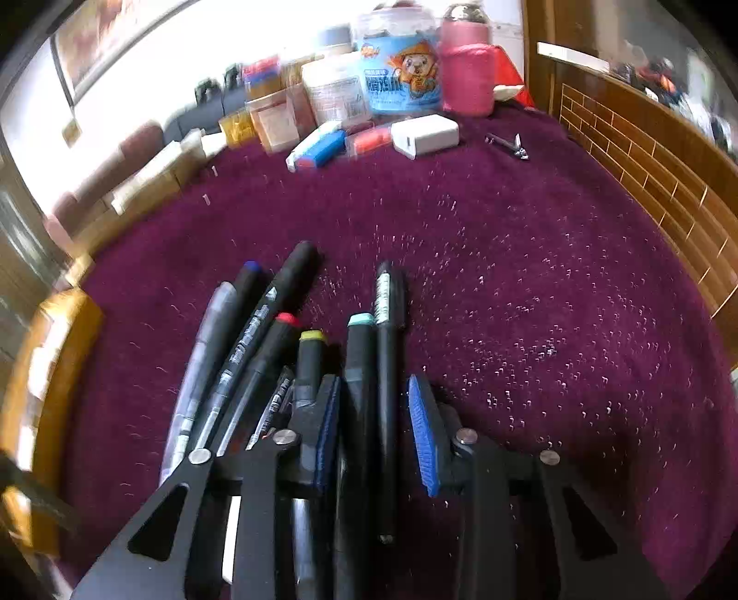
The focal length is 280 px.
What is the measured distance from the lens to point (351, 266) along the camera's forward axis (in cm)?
18.0

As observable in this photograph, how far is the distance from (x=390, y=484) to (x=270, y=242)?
0.625ft

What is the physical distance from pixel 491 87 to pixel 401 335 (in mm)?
355

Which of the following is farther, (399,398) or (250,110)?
(250,110)

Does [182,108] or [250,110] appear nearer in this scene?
[250,110]

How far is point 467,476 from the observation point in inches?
2.59

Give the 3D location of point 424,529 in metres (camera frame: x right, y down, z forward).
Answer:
(0.022, 0.091, 0.092)

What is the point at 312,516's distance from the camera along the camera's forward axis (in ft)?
0.288

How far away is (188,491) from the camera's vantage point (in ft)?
0.168

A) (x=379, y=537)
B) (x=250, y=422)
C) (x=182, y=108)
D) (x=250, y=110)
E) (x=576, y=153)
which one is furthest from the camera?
(x=182, y=108)

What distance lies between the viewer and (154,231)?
0.288 meters

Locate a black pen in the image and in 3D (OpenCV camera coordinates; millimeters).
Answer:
[389, 369], at (8, 26, 128)

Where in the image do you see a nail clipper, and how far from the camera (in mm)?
(508, 146), 232 mm

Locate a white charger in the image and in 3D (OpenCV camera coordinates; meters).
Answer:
(427, 134), at (0.054, -0.172, 0.231)

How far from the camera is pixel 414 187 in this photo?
21.9 cm

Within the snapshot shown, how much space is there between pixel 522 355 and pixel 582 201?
15.6 centimetres

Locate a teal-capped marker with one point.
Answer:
(361, 369)

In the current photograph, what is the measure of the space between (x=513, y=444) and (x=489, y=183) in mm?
202

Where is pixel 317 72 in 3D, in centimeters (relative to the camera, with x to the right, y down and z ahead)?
(-6.9, -30.8, 26.2)

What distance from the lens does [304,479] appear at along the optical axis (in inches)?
2.55

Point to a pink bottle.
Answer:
(466, 69)

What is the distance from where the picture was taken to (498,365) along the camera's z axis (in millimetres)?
127
